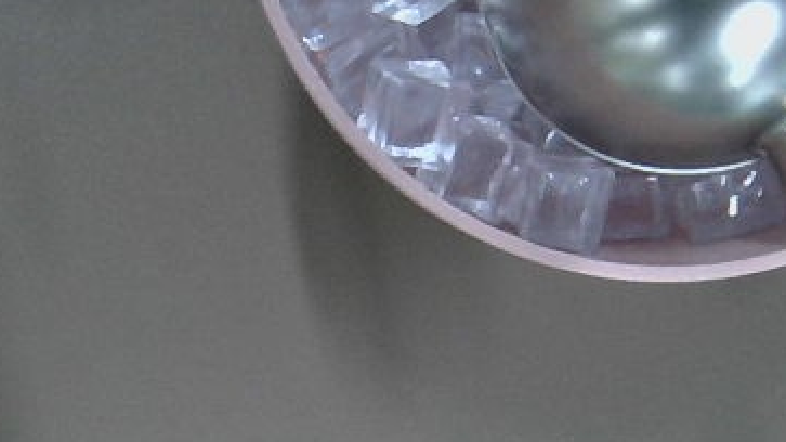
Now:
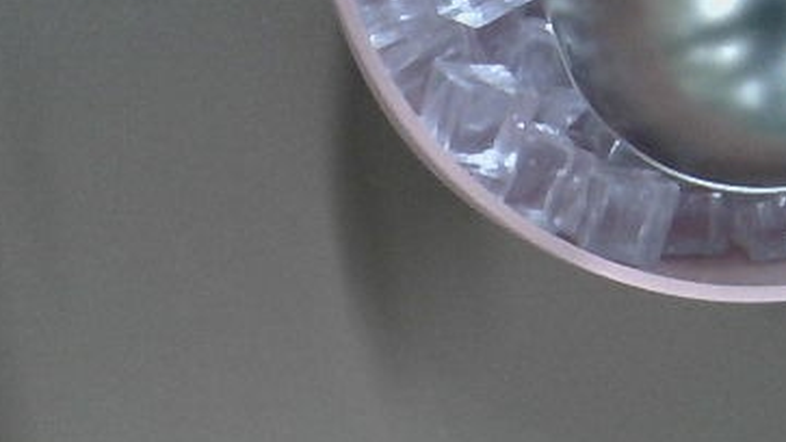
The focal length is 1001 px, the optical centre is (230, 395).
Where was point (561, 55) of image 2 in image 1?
[495, 48]
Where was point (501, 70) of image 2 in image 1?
[437, 65]
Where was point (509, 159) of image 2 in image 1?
[448, 152]
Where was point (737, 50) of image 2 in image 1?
[660, 35]
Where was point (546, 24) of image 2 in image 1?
[479, 19]
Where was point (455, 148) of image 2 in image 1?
[394, 143]
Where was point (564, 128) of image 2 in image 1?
[505, 120]
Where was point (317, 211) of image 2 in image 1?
[275, 212]
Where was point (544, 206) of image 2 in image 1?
[488, 197]
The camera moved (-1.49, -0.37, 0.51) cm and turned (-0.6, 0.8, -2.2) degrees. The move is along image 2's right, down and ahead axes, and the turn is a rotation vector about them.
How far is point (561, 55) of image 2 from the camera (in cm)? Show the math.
Same point in image 1: (495, 48)
Lens distortion: small
Corrected for the turn = (495, 48) rotated by (0.6, -0.8, 2.2) degrees = (494, 48)
Disparity in x = 494 - 561 = -67 px
Pixels from centre = 494 - 230 = 264 px
Depth = (focal length * move right - pixels from centre * move ahead) / disparity = (1001 * (-1.49) - 264 * 0.51) / (-67) = (-1491.49 - 134.64) / (-67) = -1626.13 / (-67) = 24.3 cm
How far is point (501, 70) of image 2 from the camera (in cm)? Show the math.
Same point in image 1: (437, 65)
Lens distortion: small
Corrected for the turn = (437, 65) rotated by (0.6, -0.8, 2.2) degrees = (436, 62)
Disparity in x = 436 - 501 = -65 px
Pixels from centre = 436 - 230 = 206 px
Depth = (focal length * move right - pixels from centre * move ahead) / disparity = (1001 * (-1.49) - 206 * 0.51) / (-65) = (-1491.49 - 105.06) / (-65) = -1596.55 / (-65) = 24.6 cm
